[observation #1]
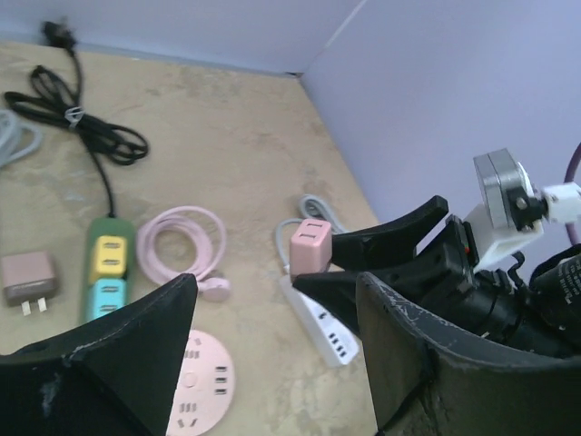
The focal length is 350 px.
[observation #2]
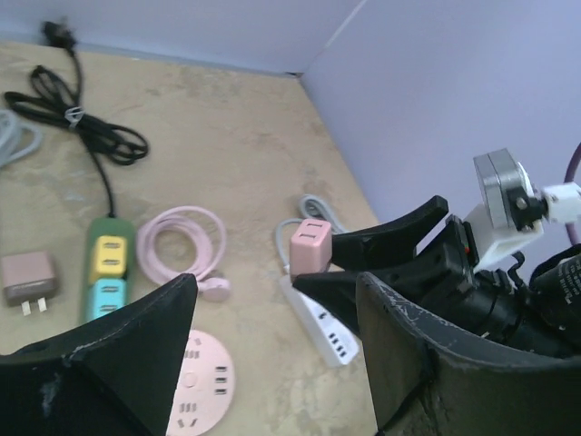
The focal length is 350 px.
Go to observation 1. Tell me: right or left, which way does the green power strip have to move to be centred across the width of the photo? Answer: right
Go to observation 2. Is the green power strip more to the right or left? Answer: left
